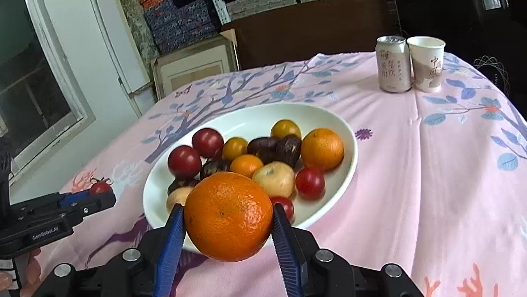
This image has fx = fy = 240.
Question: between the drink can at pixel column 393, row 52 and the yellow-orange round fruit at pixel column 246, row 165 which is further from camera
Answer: The drink can

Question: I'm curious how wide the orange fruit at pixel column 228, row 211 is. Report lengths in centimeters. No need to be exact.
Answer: 4 cm

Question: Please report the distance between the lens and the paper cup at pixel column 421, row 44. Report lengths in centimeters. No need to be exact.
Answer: 28 cm

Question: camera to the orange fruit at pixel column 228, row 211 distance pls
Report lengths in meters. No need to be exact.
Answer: 0.11 m

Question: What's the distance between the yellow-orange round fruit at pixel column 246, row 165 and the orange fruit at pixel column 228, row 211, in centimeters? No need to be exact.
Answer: 15 cm

